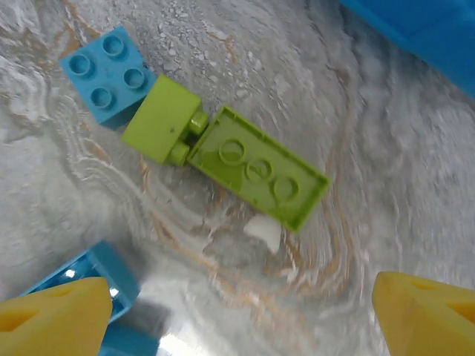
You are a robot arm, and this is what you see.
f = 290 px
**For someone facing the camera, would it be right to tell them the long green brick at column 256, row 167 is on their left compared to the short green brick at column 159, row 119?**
yes

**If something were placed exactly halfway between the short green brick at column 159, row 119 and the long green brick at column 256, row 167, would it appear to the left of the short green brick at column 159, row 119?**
no

